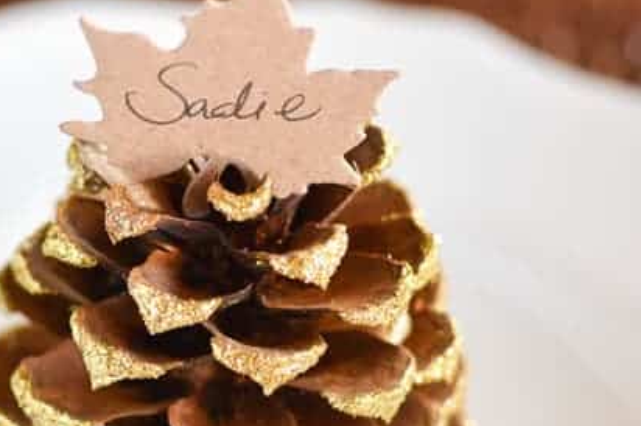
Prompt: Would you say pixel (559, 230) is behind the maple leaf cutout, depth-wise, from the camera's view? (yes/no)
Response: yes

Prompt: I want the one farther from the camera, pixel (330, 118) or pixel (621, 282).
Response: pixel (621, 282)

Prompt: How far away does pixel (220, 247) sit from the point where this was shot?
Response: around 28.9 centimeters

